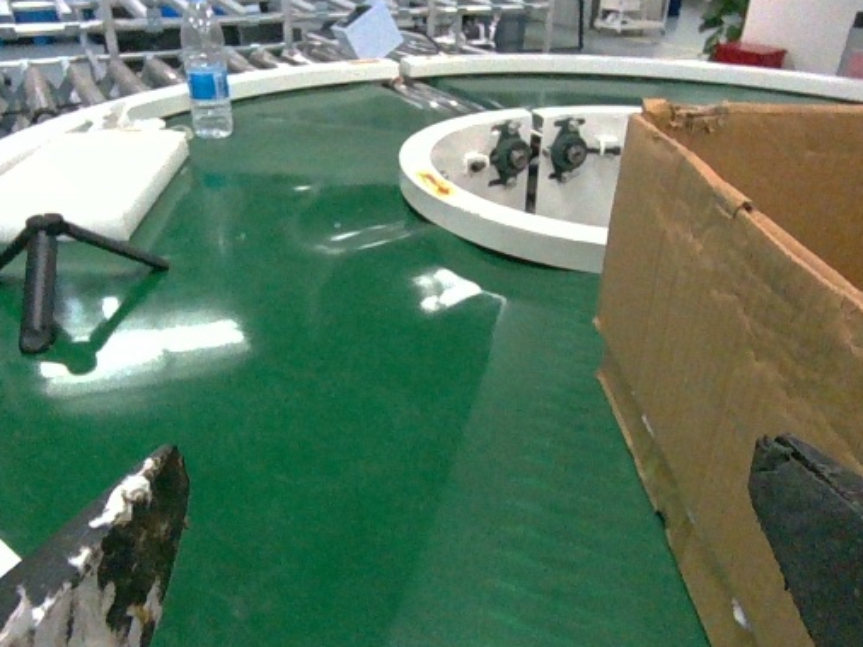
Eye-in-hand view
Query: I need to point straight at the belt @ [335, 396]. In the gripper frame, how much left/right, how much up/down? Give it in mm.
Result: 68mm to the left / 241mm down
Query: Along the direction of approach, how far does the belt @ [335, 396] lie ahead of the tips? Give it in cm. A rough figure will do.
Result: about 33cm
